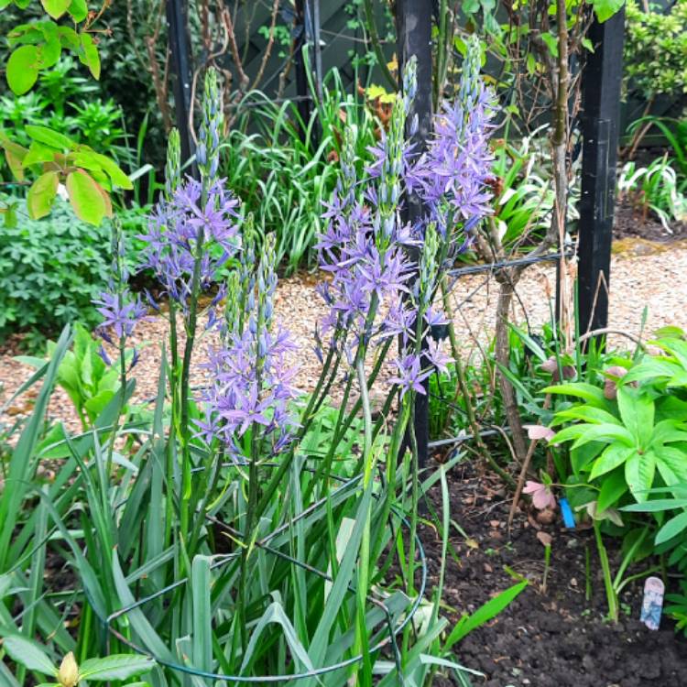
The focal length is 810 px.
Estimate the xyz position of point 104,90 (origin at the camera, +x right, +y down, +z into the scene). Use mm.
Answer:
(-1619, -1719, 5512)

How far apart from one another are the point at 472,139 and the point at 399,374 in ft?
1.28

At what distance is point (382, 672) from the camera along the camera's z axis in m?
1.45

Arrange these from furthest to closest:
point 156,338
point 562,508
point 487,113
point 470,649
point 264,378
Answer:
1. point 156,338
2. point 562,508
3. point 470,649
4. point 487,113
5. point 264,378

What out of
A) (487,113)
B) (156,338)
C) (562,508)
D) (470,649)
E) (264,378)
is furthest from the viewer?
(156,338)

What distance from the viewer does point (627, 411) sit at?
1905mm

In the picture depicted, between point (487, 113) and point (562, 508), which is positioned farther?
point (562, 508)

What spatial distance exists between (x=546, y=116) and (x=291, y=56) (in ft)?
5.93

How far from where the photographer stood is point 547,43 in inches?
88.2

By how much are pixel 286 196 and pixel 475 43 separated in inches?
131

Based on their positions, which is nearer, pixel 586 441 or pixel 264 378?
pixel 264 378

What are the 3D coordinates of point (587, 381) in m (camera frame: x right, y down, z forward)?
(0.67, 0.10, 2.24)

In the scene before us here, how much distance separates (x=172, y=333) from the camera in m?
1.32

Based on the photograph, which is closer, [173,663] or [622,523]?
[173,663]

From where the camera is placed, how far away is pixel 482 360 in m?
2.93

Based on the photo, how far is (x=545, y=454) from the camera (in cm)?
241

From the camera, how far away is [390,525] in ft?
5.62

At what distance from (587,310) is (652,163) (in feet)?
12.4

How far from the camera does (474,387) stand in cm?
286

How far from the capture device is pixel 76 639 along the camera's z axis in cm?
163

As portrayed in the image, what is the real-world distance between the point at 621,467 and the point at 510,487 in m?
0.48

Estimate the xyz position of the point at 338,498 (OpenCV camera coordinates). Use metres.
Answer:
(-0.01, 0.29, 1.54)

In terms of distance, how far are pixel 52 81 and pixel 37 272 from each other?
5.48 feet
